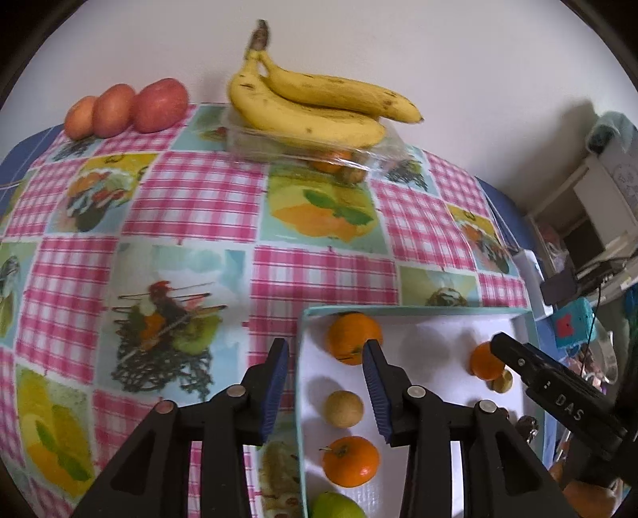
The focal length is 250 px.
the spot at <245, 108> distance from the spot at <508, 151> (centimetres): 48.3
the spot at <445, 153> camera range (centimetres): 36.1
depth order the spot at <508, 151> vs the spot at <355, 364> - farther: spot at <508, 151>
